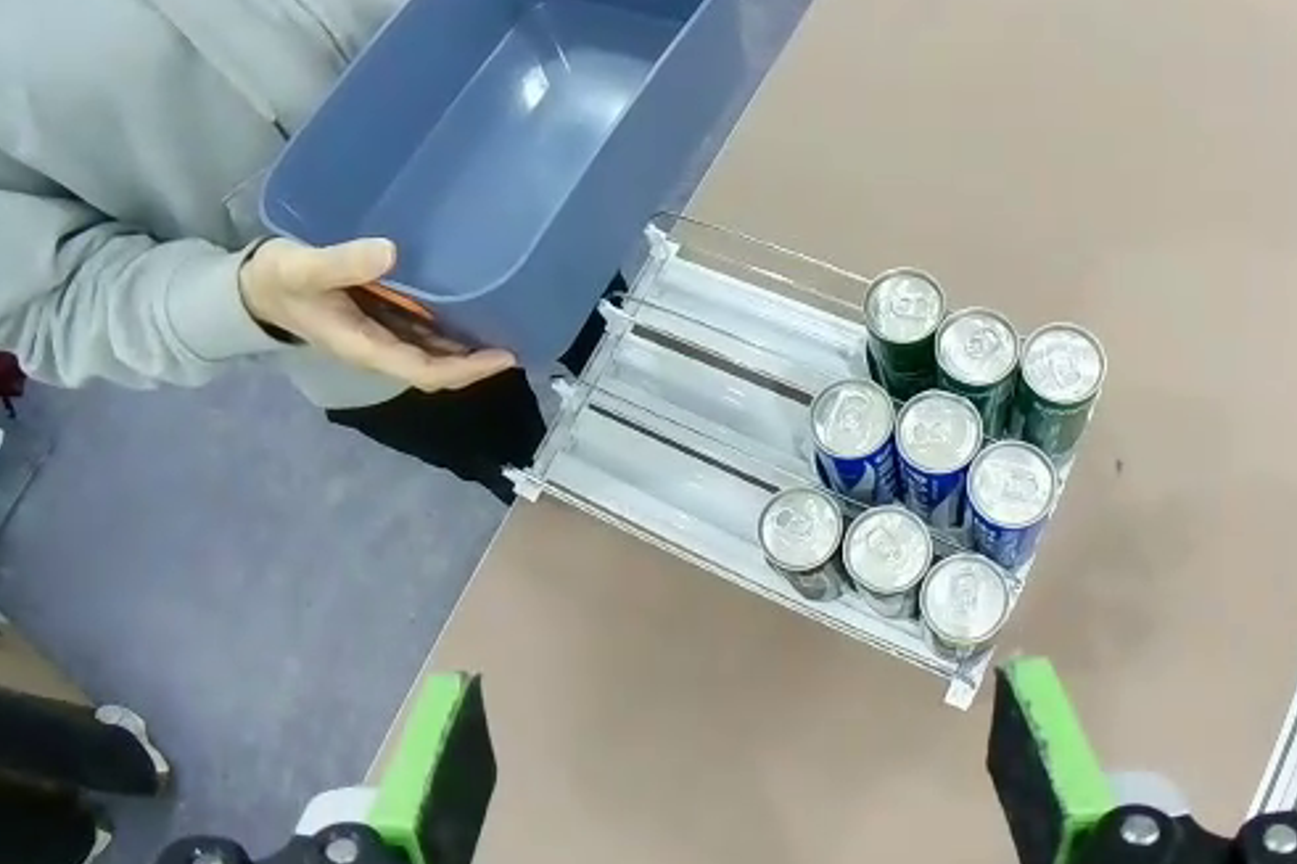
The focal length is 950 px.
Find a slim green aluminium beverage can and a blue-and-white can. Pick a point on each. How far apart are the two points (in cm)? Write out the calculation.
Slim green aluminium beverage can: at (1065, 365), depth ~ 54.5 cm
Blue-and-white can: at (854, 408), depth ~ 56.1 cm
Difference in the image plane ~ 12.8 cm
Depth difference = 56.1 - 54.5 = 1.6 cm
Total distance = sqrt(difference in the image plane**2 + depth difference**2) = sqrt(12.8**2 + 1.6**2) = 12.9 cm
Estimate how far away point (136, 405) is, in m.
1.995
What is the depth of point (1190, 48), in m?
0.775
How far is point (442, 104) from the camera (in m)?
0.587
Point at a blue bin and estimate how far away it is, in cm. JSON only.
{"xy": [513, 128], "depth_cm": 59.7}
